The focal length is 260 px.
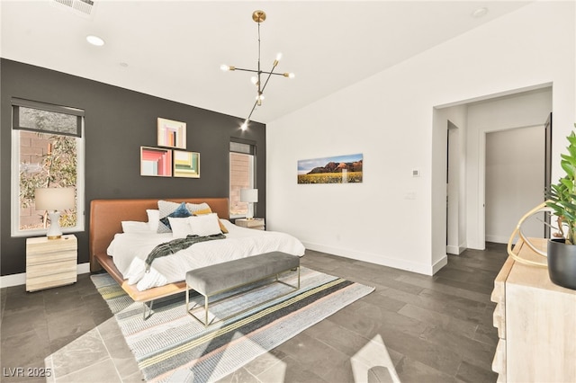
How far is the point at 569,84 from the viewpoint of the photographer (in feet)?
8.69

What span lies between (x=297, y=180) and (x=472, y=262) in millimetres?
3532

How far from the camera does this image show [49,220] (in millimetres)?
3584

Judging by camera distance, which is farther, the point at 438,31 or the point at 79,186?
the point at 79,186

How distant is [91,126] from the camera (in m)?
3.93

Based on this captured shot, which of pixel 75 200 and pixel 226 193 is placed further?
pixel 226 193

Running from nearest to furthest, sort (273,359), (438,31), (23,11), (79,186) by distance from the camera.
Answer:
1. (273,359)
2. (23,11)
3. (438,31)
4. (79,186)

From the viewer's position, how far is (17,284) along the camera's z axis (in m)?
3.36

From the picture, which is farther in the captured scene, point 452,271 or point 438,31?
point 452,271

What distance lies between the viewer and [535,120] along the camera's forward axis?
461cm

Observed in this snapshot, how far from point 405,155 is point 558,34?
6.52ft

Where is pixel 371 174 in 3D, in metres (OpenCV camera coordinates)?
(1.43, -0.29, 4.42)

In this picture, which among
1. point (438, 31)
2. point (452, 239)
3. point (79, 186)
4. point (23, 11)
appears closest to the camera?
point (23, 11)

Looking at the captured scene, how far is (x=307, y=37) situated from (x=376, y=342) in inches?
133

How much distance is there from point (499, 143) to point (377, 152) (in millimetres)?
3934

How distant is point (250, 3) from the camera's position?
8.57 feet

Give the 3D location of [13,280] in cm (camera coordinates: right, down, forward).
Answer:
(-357, 116, 334)

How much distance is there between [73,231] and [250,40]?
3.74m

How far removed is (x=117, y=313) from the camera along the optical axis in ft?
8.46

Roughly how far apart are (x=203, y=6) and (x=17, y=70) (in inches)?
111

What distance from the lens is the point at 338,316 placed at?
2559 millimetres

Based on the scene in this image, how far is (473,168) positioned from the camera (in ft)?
17.6

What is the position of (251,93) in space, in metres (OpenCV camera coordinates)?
(-0.66, -1.78, 4.63)
